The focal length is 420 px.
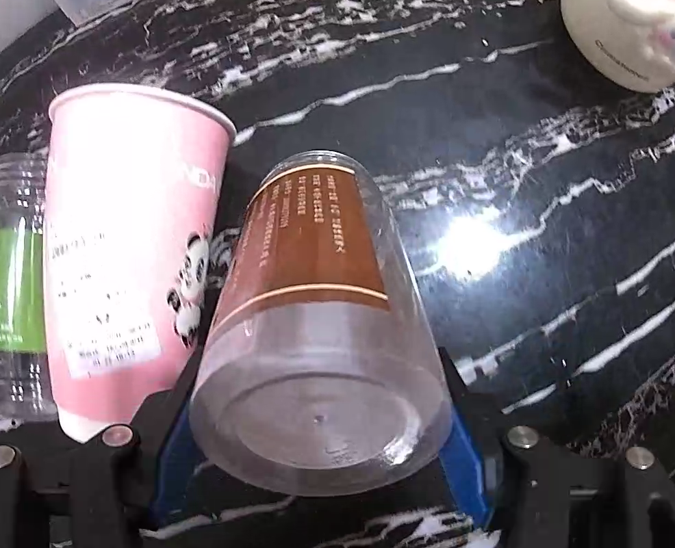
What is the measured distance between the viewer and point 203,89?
22.0 cm

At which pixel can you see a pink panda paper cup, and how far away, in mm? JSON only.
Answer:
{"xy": [124, 274], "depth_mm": 134}

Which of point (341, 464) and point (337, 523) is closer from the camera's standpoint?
point (341, 464)

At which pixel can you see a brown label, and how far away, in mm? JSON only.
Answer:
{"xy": [315, 240], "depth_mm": 110}

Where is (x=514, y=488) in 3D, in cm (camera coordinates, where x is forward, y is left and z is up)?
(7.0, -3.5, -4.3)

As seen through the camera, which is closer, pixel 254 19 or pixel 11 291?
pixel 11 291

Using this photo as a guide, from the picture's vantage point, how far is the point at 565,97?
0.214m

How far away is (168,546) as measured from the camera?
186 mm

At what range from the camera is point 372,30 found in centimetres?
22.3

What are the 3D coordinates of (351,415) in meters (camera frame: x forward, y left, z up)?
(0.084, -0.003, -0.029)

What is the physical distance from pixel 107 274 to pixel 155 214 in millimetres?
28

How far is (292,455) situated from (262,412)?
15 mm

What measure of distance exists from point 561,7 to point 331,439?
0.307m

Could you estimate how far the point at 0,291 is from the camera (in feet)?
0.482

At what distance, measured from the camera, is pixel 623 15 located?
138 millimetres

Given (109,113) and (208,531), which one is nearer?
(109,113)

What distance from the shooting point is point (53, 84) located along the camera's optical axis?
0.226 m

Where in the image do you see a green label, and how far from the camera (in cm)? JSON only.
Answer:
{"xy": [11, 287], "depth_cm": 14.9}

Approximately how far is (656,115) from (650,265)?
0.108 m

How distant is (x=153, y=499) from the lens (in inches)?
2.58
